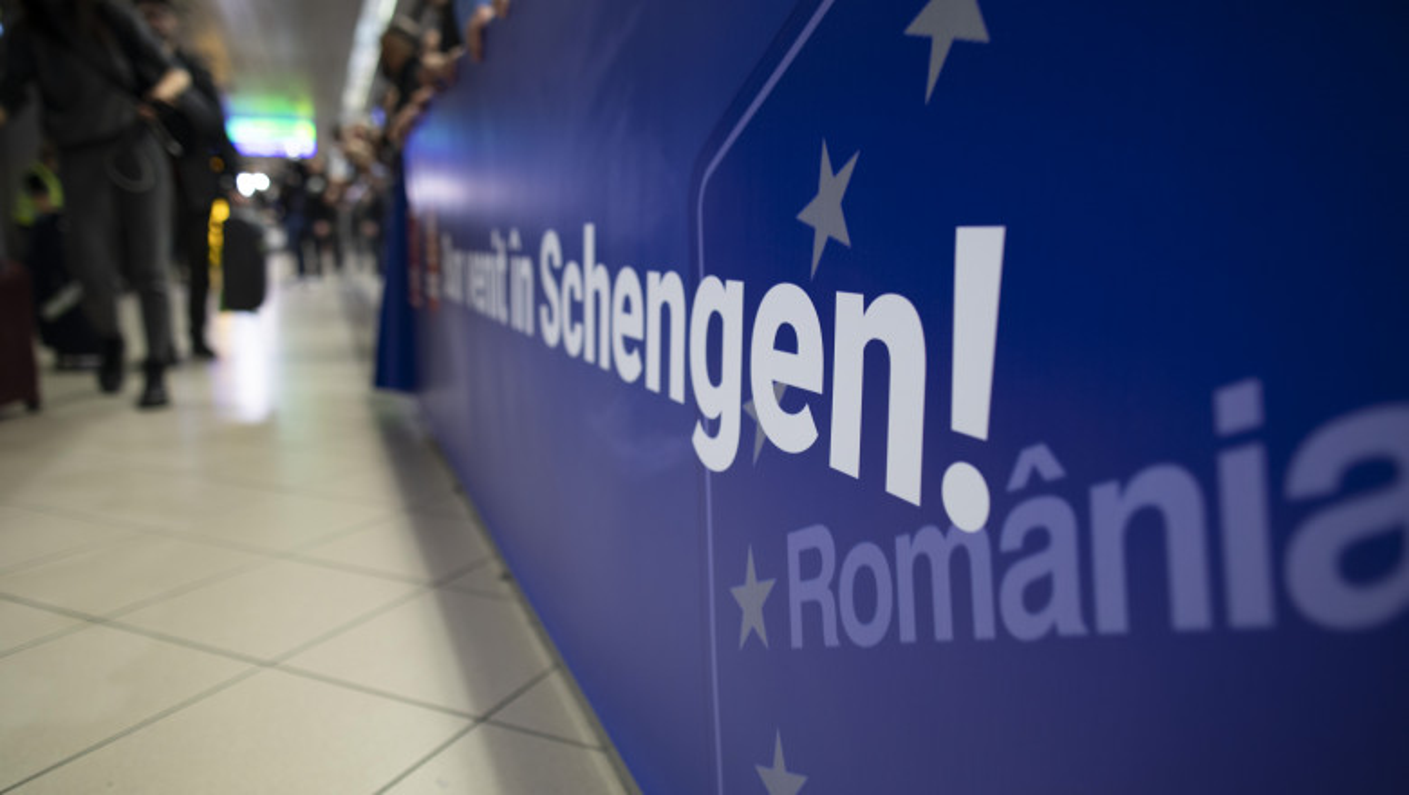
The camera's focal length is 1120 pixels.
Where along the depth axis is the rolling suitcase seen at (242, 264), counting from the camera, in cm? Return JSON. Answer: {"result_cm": 471.7}
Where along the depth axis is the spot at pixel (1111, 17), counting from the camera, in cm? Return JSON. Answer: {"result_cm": 109.2}
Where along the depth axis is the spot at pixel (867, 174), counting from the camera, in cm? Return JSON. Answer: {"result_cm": 128.0}
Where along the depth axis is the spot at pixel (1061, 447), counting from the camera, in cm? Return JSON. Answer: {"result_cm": 113.5}
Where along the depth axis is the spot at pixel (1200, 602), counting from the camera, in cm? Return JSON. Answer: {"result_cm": 105.9}
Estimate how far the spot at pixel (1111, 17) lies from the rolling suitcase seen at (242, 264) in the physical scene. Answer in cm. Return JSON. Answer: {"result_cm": 432.1}
